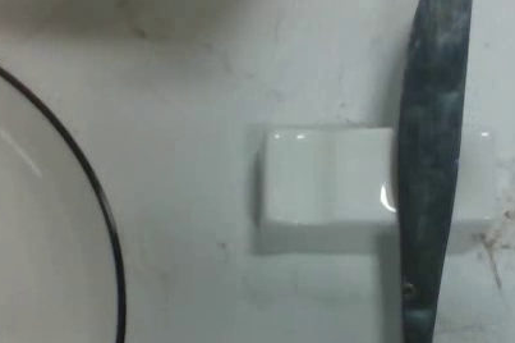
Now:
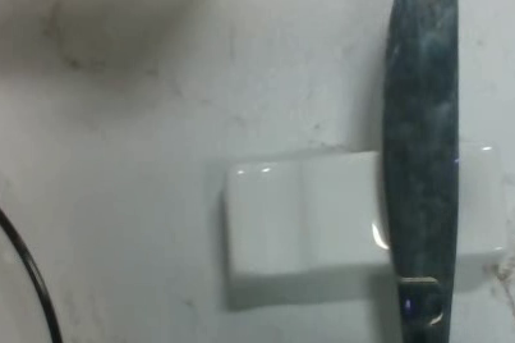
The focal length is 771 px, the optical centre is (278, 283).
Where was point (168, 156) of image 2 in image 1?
[214, 119]
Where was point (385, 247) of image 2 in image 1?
[393, 210]
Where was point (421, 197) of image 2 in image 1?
[427, 169]
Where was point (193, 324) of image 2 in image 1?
[225, 262]
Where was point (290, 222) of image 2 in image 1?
[316, 181]
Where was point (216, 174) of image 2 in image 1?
[254, 138]
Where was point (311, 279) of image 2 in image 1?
[329, 231]
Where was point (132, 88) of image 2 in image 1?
[188, 59]
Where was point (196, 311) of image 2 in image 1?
[228, 252]
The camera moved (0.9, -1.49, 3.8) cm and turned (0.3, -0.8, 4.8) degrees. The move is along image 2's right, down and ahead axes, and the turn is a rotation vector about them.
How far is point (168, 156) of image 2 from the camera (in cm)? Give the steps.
Match in image 1: (214, 119)
Lens distortion: small
Without the rotation = (214, 119) rotated by (-0.3, 0.8, -4.8) degrees = (212, 129)
Parallax in x = 212 - 168 = 44 px
Pixels from centre = 212 - 278 = -66 px
Depth = (focal length * move right - pixels from centre * move ahead) / parallax = (771 * 0.9 - (-66) * 3.8) / 44 = (693.9 - (-250.8)) / 44 = 944.7 / 44 = 21.5 cm
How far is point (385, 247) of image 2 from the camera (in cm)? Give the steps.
Match in image 1: (393, 210)
Lens distortion: small
Without the rotation = (393, 210) rotated by (-0.3, 0.8, -4.8) degrees = (398, 204)
Parallax in y = 204 - 247 = -43 px
Pixels from centre = 204 - 283 = -79 px
Depth = (focal length * move down - pixels from centre * move ahead) / parallax = (771 * (-1.49) - (-79) * 3.8) / (-43) = (-1148.79 - (-300.2)) / (-43) = -848.59 / (-43) = 19.7 cm
